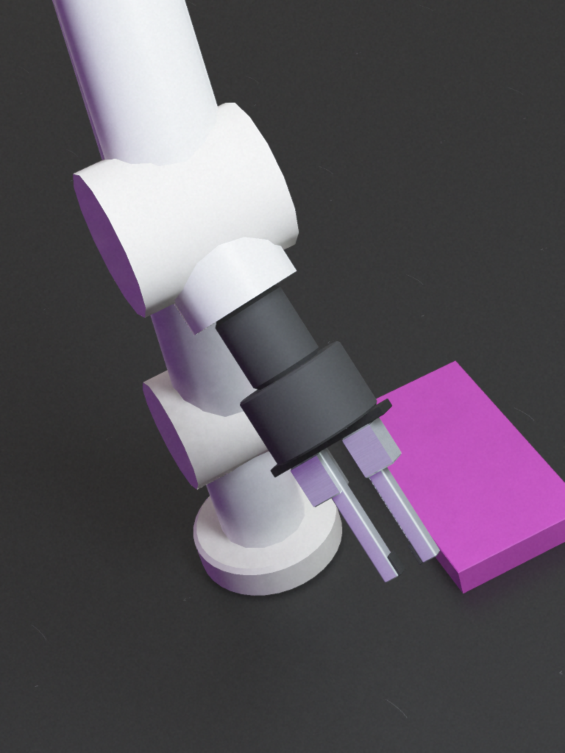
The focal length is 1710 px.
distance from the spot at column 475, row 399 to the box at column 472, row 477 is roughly 0.10 metres
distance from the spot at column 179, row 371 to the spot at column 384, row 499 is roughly 0.32 metres
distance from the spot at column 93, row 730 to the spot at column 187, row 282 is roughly 0.53 metres
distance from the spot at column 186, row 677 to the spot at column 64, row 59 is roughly 1.10 metres
